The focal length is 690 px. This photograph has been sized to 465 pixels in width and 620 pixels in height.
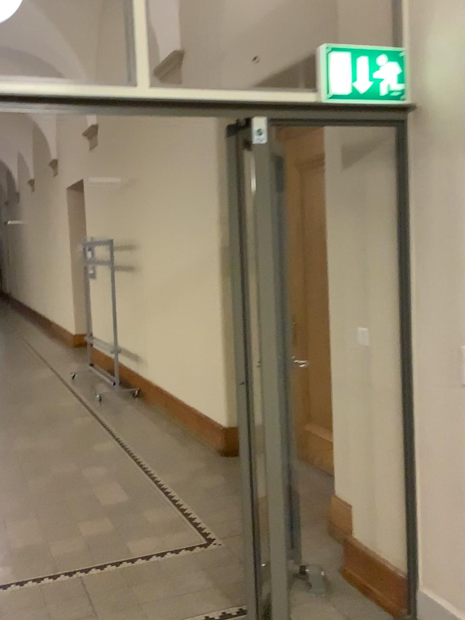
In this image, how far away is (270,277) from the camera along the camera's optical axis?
2.58 meters

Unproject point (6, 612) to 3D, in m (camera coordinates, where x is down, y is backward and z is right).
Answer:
(1.38, -3.15, -1.03)

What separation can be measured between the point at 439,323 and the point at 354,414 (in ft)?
2.45

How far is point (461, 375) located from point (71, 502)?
2835 millimetres

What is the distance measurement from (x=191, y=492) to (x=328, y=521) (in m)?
1.79

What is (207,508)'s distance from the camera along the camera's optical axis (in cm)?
429

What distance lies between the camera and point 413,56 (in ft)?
8.65

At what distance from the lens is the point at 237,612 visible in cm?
311

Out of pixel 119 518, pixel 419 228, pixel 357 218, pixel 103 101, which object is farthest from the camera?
pixel 119 518

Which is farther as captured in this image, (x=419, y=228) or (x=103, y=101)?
(x=419, y=228)

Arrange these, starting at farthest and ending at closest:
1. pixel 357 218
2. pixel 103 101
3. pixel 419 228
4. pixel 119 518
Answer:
pixel 119 518, pixel 357 218, pixel 419 228, pixel 103 101

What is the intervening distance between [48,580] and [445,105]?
112 inches

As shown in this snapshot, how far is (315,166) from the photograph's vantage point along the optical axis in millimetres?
3799

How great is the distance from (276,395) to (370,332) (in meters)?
0.67

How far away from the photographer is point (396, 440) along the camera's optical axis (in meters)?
2.96

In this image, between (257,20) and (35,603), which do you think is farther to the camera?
(257,20)

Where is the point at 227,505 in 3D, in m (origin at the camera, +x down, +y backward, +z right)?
(1.21, -4.32, -0.03)

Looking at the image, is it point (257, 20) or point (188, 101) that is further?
point (257, 20)

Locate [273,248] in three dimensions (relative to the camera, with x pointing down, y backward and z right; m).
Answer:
(-0.23, -2.57, 0.15)

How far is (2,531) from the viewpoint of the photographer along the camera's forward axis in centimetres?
404

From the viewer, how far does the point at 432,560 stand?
283cm

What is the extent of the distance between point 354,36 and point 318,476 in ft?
6.12

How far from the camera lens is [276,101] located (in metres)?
2.49
